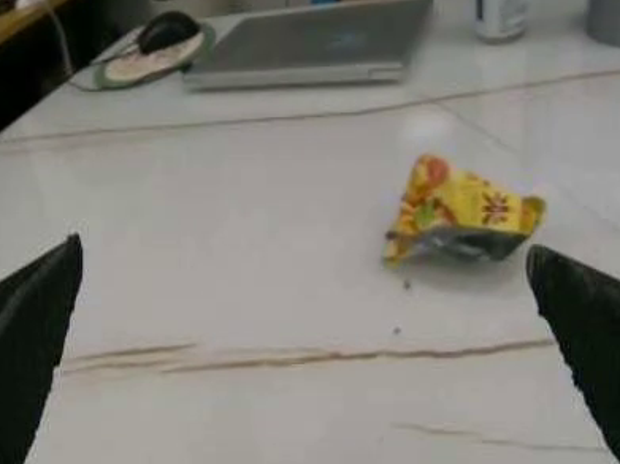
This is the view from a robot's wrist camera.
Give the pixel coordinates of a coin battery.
Coin battery not visible
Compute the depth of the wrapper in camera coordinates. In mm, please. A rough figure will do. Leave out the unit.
380
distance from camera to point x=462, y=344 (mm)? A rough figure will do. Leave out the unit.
333
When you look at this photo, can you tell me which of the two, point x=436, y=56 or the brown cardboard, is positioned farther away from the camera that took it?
Not in view
